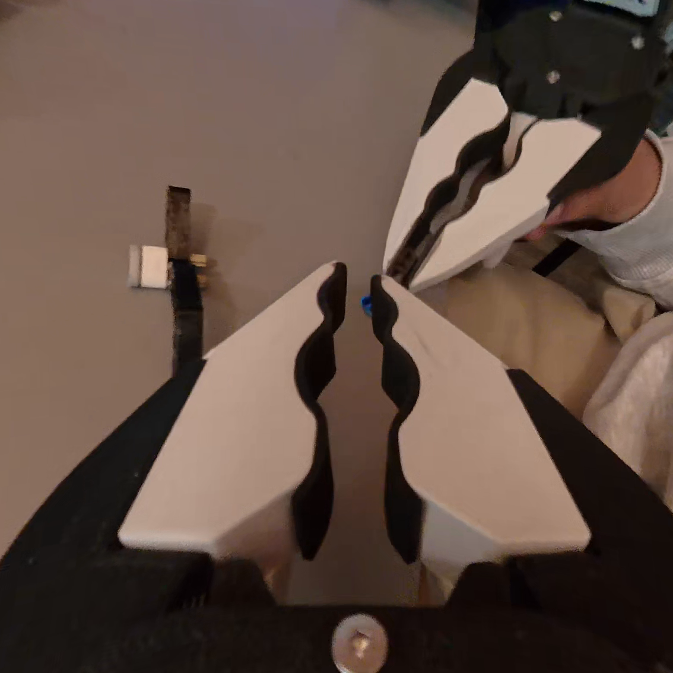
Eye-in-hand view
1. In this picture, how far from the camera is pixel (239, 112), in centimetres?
25.1
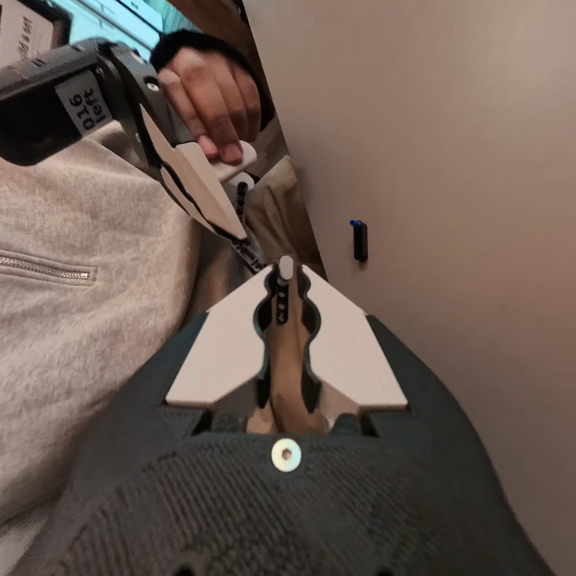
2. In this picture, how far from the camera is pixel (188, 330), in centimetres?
8.6
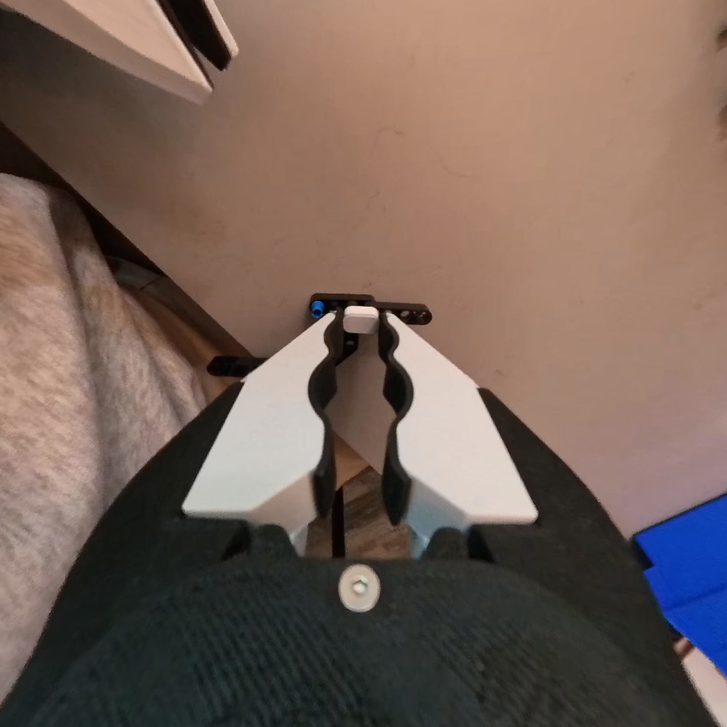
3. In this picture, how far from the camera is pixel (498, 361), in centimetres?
19.4
